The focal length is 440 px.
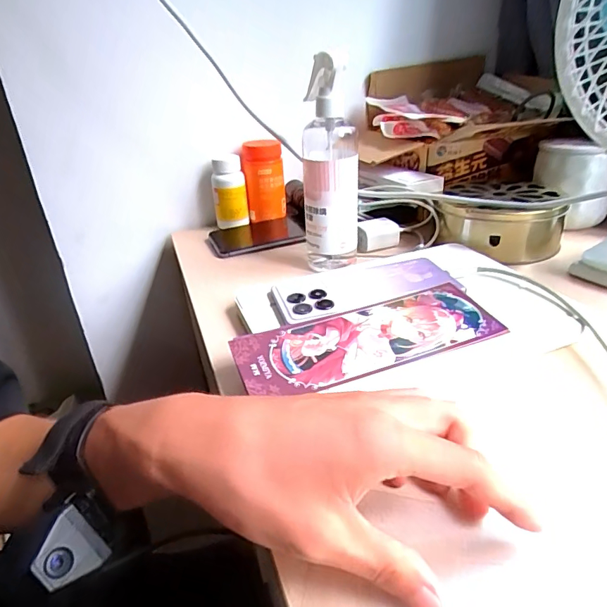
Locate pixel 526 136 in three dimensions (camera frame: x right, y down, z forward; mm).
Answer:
(268, -200, 532)

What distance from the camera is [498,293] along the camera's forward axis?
1.280ft

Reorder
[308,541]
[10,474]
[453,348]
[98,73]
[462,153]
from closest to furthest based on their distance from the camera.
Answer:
[308,541]
[10,474]
[453,348]
[98,73]
[462,153]

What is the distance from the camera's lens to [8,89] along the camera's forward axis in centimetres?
50.1

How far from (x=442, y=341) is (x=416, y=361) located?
0.028 metres

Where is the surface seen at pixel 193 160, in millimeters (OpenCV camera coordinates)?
(-141, -183, 565)

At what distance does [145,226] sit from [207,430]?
475mm

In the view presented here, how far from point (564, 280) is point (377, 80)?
0.382 m

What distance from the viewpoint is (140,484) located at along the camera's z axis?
213 mm

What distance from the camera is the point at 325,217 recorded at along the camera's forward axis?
1.426ft

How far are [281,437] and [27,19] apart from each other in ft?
1.739

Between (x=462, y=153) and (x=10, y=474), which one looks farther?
(x=462, y=153)

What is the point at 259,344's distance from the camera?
320 mm

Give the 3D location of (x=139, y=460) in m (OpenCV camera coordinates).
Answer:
(-0.071, 0.068, 0.192)

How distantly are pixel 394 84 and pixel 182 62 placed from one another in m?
0.313

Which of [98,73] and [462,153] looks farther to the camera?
[462,153]

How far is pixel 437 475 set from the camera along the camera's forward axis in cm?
18.1

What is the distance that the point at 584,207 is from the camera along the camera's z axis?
1.657 ft

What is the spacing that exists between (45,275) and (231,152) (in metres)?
0.530

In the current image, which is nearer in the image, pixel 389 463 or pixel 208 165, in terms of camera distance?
pixel 389 463

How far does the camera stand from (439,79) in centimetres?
59.0

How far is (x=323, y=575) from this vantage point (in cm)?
19.7

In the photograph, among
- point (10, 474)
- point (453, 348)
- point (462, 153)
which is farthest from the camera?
point (462, 153)
